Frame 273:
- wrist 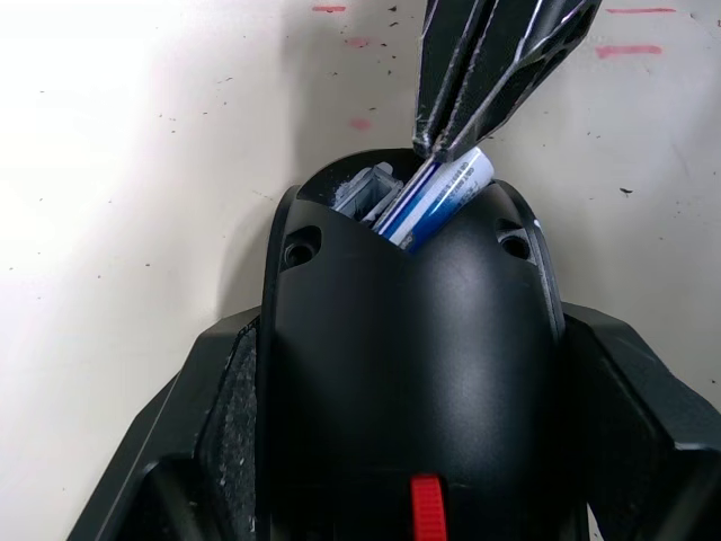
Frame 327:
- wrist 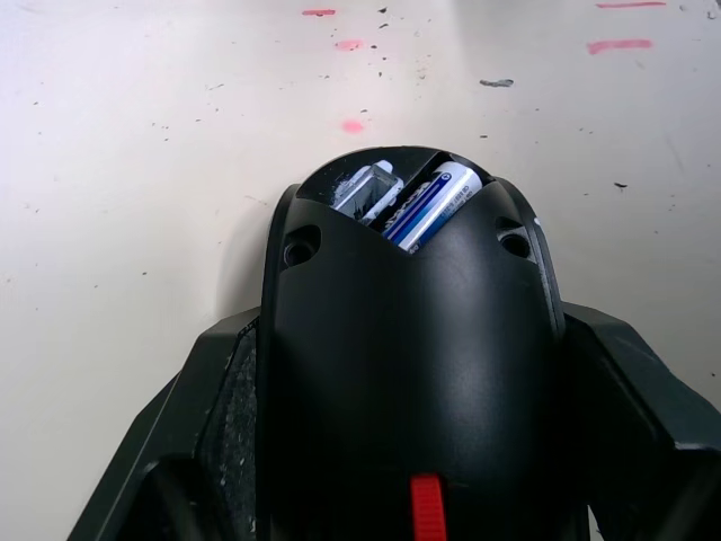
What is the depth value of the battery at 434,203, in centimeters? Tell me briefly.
9.2 cm.
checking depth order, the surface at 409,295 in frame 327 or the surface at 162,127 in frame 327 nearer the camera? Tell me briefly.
Should be the surface at 409,295 in frame 327.
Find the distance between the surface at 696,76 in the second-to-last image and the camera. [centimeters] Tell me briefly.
Maybe 13.6 cm.
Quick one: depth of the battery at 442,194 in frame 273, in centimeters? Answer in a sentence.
The battery at 442,194 in frame 273 sits about 8.4 cm away.
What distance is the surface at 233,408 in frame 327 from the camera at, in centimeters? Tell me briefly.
Estimated at 6.7 cm.
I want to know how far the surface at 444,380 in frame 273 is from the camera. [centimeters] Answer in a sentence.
That's 7.5 cm.
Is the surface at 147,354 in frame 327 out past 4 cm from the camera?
yes
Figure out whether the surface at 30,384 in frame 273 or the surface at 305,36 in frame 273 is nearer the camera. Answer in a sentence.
The surface at 30,384 in frame 273 sits closer.
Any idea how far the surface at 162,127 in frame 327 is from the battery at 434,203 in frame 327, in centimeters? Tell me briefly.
~8.9 cm
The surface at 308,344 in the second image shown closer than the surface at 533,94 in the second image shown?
yes
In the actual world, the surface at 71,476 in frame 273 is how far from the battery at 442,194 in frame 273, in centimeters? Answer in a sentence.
That's roughly 9.4 cm.
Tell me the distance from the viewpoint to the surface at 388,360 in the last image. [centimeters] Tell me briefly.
7.6 cm.
